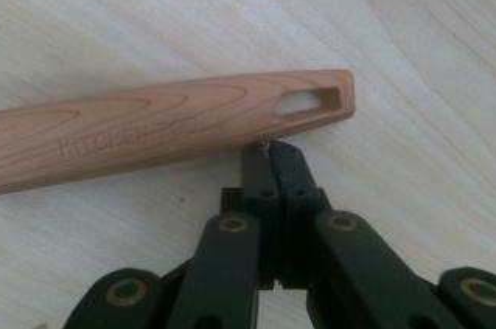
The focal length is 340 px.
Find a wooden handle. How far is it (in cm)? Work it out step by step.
Pixel: (134, 135)
Endpoints: (123, 91), (137, 167)
Apparent size = √((137 - 123)² + (167 - 91)²) = 77 px
True size ≈ 2.3 cm
Distance = focal length · true size / apparent size = 340 · 2.3 / 77 = 10.2 cm
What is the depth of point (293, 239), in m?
0.08
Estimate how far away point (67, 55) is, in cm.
11.0
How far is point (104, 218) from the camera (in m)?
0.12
